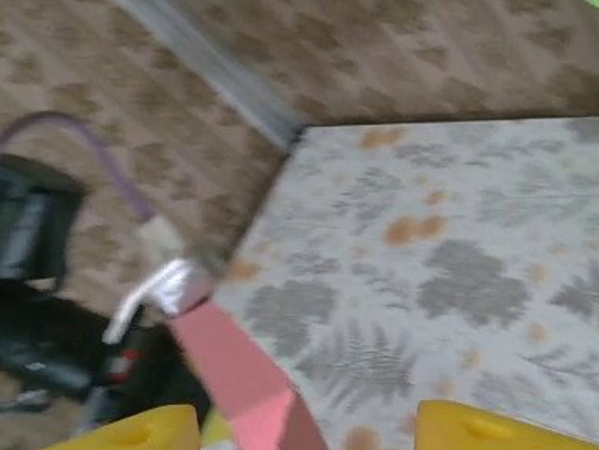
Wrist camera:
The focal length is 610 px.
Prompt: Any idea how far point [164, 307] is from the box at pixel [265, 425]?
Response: 18.1 cm

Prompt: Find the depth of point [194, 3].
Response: 82.3 cm

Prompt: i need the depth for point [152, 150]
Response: 88.2 cm

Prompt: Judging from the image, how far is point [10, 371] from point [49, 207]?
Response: 10.1 cm

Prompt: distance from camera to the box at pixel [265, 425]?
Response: 20.4 cm

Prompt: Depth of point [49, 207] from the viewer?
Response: 35.4 cm

